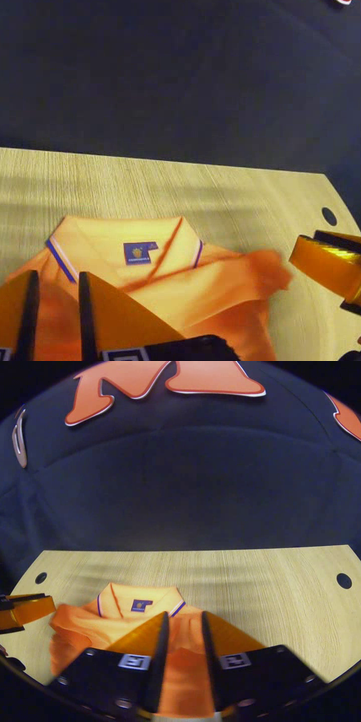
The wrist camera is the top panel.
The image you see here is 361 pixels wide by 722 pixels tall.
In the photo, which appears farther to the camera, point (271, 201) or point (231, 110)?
point (271, 201)

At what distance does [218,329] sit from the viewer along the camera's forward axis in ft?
0.856

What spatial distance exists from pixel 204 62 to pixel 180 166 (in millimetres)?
208

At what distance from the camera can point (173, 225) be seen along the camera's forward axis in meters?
0.345

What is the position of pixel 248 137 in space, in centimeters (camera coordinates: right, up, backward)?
(12.7, 8.1, -47.2)

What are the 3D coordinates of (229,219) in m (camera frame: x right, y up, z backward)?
(0.079, -0.067, -0.416)

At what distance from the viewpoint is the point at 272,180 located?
56.3 centimetres

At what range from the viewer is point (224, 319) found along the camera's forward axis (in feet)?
0.897

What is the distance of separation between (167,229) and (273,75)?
29.5 cm

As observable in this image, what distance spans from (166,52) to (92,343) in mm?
321

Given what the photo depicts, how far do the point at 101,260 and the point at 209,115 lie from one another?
0.900 feet

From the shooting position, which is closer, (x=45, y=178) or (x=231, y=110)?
(x=45, y=178)

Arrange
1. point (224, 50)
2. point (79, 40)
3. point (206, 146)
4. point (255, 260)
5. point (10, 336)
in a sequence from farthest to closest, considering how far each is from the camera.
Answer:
point (206, 146) → point (255, 260) → point (224, 50) → point (79, 40) → point (10, 336)

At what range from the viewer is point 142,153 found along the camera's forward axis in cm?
42.8

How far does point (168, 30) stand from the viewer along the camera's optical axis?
271 mm

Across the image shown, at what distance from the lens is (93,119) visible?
34.2 cm

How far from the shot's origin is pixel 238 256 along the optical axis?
354 millimetres

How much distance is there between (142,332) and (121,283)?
7.04 inches

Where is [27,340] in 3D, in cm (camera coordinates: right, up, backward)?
(-4.8, -7.0, -7.2)

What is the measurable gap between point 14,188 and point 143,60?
0.805ft

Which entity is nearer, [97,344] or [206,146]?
[97,344]

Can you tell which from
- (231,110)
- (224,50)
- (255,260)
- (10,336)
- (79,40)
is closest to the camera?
(10,336)

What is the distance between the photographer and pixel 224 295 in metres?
0.294
